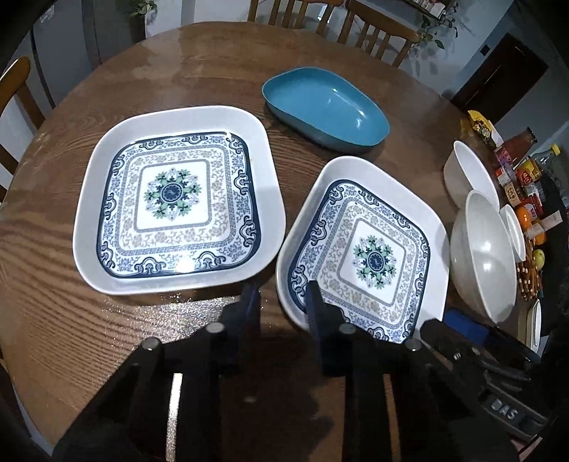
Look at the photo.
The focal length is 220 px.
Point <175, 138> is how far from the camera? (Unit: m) 0.155 m.
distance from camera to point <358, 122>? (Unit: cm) 22.3 cm.
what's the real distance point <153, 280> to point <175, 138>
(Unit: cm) 11.7 cm.
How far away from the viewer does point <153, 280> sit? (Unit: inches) 4.5 in.
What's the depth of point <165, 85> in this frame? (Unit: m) 0.186 m.
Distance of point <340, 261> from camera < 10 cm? No.
